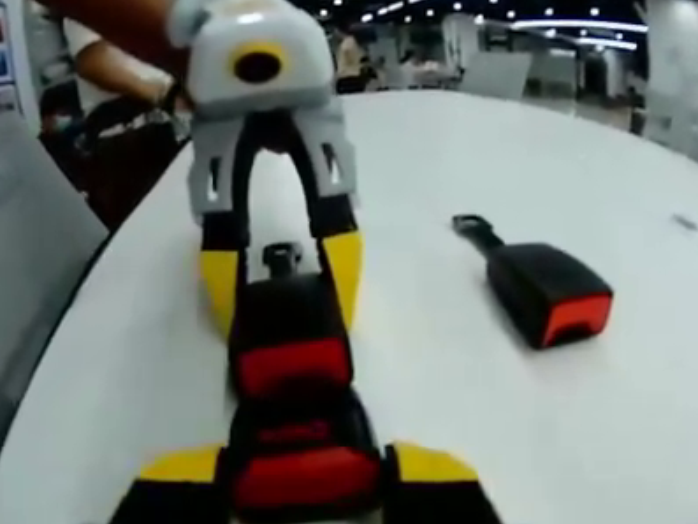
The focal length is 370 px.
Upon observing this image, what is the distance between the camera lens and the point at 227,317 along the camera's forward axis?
0.181 metres

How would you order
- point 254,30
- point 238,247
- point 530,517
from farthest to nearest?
point 238,247 → point 254,30 → point 530,517

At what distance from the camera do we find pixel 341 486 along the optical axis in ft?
0.315

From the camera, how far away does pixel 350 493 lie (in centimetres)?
9.6

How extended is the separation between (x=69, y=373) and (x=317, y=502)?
0.552 feet

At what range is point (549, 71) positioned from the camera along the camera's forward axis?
4795mm

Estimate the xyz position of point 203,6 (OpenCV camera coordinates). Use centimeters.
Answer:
(-6.8, -13.4, 14.7)

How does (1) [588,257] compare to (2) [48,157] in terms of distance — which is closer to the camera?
(1) [588,257]

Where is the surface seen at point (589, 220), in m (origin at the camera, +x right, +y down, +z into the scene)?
(0.230, -0.042, 0.297)

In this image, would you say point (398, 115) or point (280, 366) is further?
point (398, 115)

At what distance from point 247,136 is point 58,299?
21.1cm

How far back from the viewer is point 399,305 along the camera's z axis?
207 mm

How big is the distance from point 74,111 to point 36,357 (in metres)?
1.898

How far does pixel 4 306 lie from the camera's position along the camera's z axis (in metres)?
0.177

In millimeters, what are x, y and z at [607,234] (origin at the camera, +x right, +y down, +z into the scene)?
(232, -28, 272)

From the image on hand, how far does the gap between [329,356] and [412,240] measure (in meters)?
0.156

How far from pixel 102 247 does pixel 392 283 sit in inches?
12.02

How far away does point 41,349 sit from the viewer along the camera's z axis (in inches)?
7.75

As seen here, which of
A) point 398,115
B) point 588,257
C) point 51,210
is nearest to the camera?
point 588,257

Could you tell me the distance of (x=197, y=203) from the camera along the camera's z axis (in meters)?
0.190

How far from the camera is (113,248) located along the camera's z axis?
0.313m

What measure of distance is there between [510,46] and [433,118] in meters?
5.893

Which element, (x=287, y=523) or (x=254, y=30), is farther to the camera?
(x=254, y=30)
